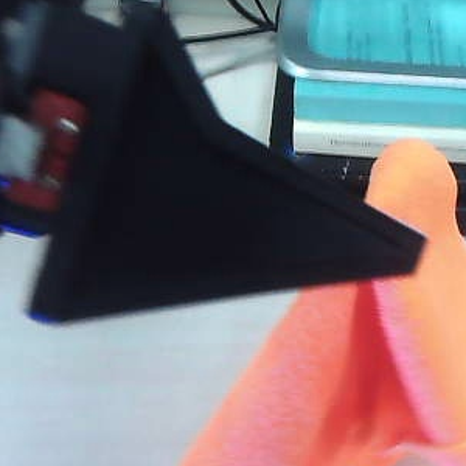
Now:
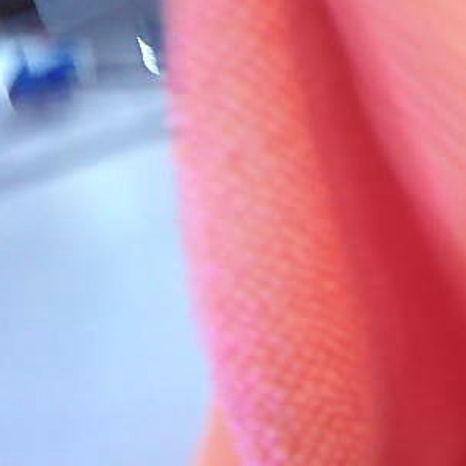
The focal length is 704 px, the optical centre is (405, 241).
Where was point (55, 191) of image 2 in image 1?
hidden
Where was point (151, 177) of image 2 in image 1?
hidden
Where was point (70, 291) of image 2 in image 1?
hidden
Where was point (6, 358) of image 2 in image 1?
hidden
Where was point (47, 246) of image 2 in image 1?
hidden
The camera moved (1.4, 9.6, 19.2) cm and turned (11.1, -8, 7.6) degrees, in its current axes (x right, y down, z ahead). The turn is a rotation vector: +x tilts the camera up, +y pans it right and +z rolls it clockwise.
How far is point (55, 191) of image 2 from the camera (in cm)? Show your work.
Same point in image 1: hidden, so can't triangulate
Depth by eye ≈ 42.4 cm
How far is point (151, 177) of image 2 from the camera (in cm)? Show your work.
Same point in image 1: hidden, so can't triangulate
Depth by eye ≈ 42.7 cm
